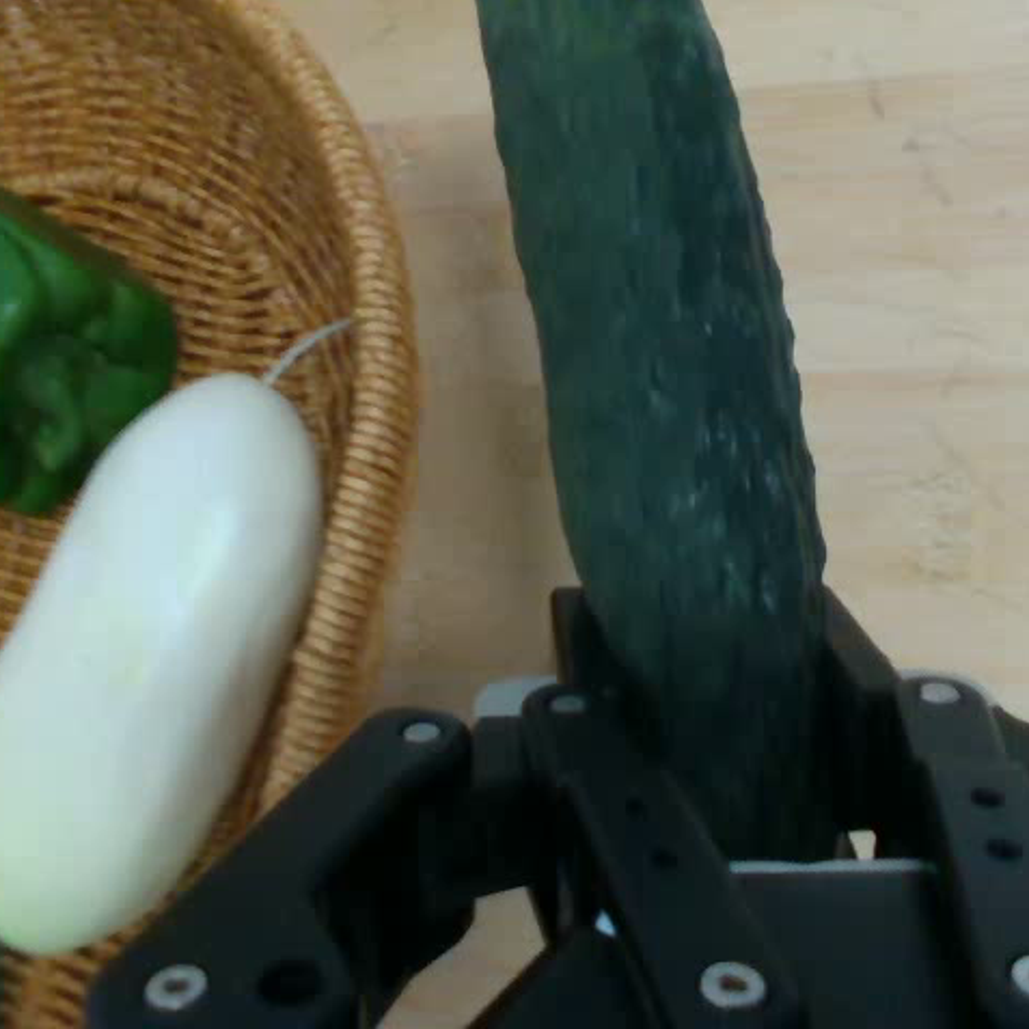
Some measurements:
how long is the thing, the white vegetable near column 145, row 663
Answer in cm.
Approximately 15.3 cm.
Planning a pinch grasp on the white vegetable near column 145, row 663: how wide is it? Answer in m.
About 0.058 m, judging by the image.
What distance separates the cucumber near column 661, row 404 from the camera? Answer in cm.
Roughly 16.2 cm from the viewpoint.
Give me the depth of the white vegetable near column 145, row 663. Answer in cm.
Its depth is about 28.1 cm.
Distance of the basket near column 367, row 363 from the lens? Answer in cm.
That's 27.2 cm.
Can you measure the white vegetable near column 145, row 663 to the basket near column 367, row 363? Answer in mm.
It's about 80 mm.
